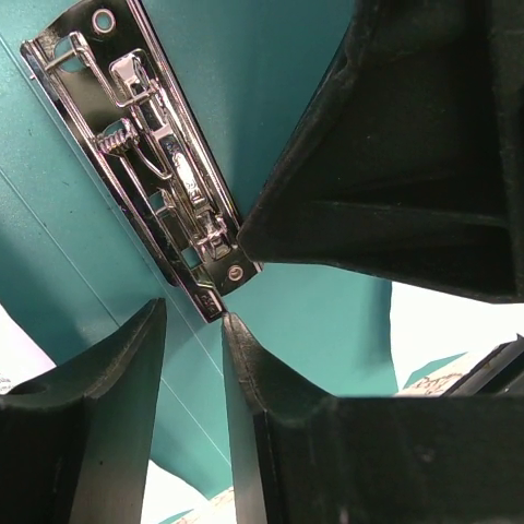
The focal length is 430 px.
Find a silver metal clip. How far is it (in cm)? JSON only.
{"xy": [99, 64], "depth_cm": 11.3}
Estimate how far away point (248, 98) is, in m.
0.13
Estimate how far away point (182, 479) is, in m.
0.20
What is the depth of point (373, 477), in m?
0.03
